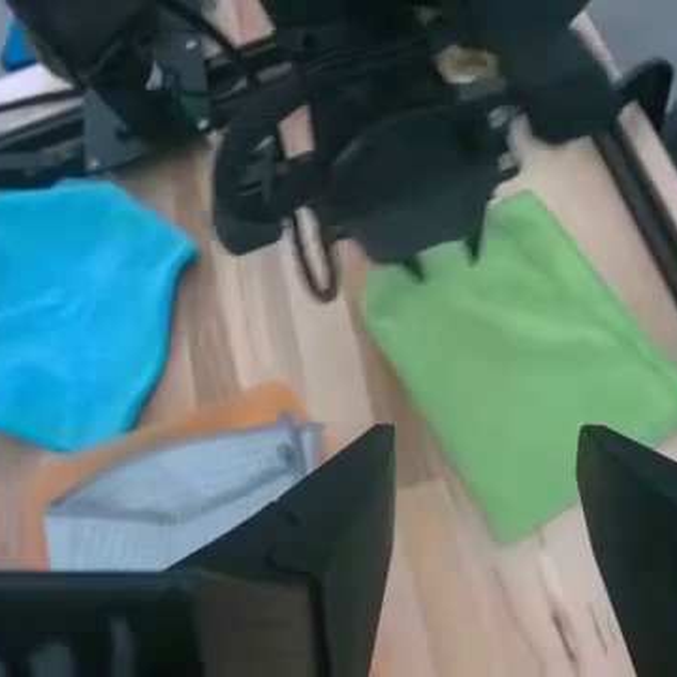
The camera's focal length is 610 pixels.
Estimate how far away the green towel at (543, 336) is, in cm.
42.2
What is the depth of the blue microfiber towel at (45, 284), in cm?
51.9
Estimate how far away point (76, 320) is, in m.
0.503
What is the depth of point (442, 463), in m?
0.413
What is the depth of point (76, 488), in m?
0.393
